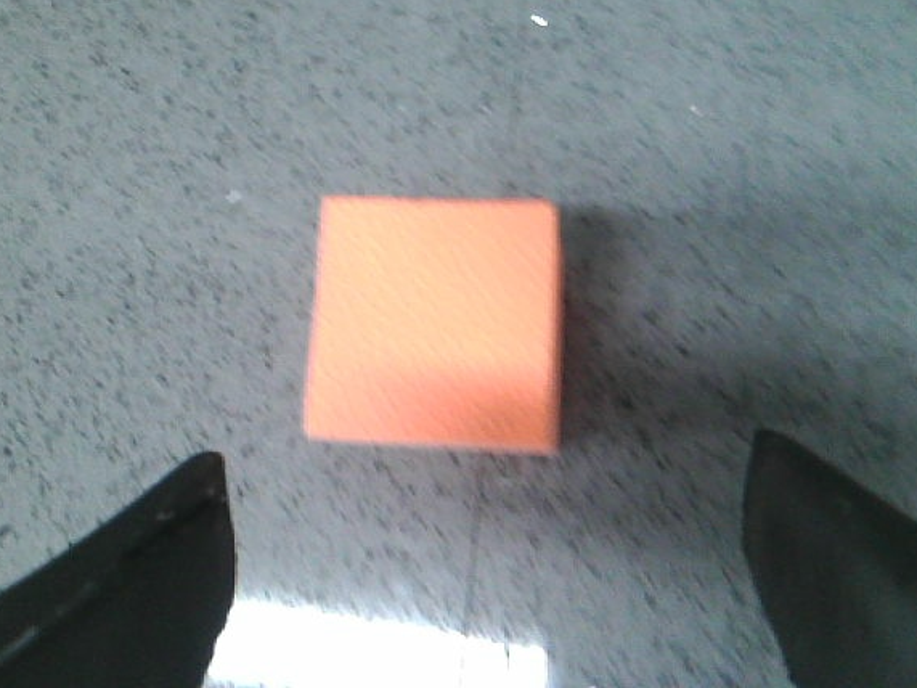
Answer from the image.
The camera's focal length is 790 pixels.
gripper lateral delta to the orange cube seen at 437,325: 0.5 inches left
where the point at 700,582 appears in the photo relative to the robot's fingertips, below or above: below
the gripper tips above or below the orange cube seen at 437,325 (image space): below
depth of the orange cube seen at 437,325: 7.6 inches
